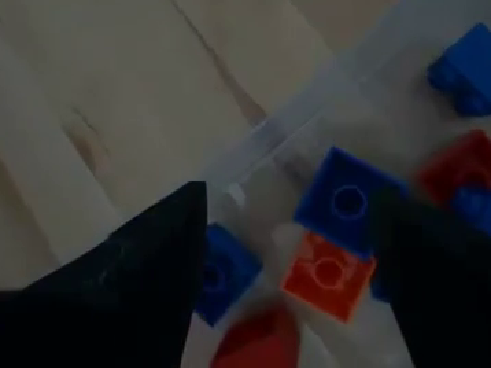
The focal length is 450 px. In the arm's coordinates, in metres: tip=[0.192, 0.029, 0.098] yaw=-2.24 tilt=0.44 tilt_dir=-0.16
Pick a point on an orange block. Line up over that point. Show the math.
Orange block: at (327, 279)
Spot straight below the gripper: (314, 175)
Error right in the image ≈ 0.004 m
Error up in the image ≈ -0.047 m
Image right, in the arm's axes = (cos(yaw), sin(yaw)) = (cos(-2.24), sin(-2.24)) = (-0.620, -0.784)
Image up, in the arm's axes = (-sin(yaw), cos(yaw)) = (0.784, -0.620)
Move = error right · image right + error up · image up = 0.004 · (-0.620, -0.784) + (-0.047) · (0.784, -0.620) = (-0.039, 0.026) m
New position = tip + move = (0.192, 0.029) + (-0.039, 0.026) = (0.153, 0.055) m
Distance to move = √((-0.039)² + 0.026²) = 0.047 m
Lined up already (within 0.02 m)? 0.047 ≥ 0.02, so no
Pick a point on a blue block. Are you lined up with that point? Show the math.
Blue block: at (333, 205)
Spot straight below the gripper: (314, 175)
Error right in the image ≈ 0.007 m
Error up in the image ≈ -0.011 m
Image right, in the arm's axes = (cos(yaw), sin(yaw)) = (cos(-2.24), sin(-2.24)) = (-0.620, -0.784)
Image up, in the arm's axes = (-sin(yaw), cos(yaw)) = (0.784, -0.620)
Move = error right · image right + error up · image up = 0.007 · (-0.620, -0.784) + (-0.011) · (0.784, -0.620) = (-0.013, 0.001) m
New position = tip + move = (0.192, 0.029) + (-0.013, 0.001) = (0.179, 0.030) m
Distance to move = √((-0.013)² + 0.001²) = 0.013 m
Lined up (within 0.02 m)? 0.013 < 0.02, so yes
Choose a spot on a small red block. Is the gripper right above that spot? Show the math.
Small red block: at (261, 341)
Spot straight below the gripper: (314, 175)
Error right in the image ≈ -0.023 m
Error up in the image ≈ -0.071 m
Image right, in the arm's axes = (cos(yaw), sin(yaw)) = (cos(-2.24), sin(-2.24)) = (-0.620, -0.784)
Image up, in the arm's axes = (-sin(yaw), cos(yaw)) = (0.784, -0.620)
Move = error right · image right + error up · image up = -0.023 · (-0.620, -0.784) + (-0.071) · (0.784, -0.620) = (-0.041, 0.062) m
New position = tip + move = (0.192, 0.029) + (-0.041, 0.062) = (0.151, 0.091) m
Distance to move = √((-0.041)² + 0.062²) = 0.074 m
Lined up (within 0.02 m)? 0.074 ≥ 0.02, so no
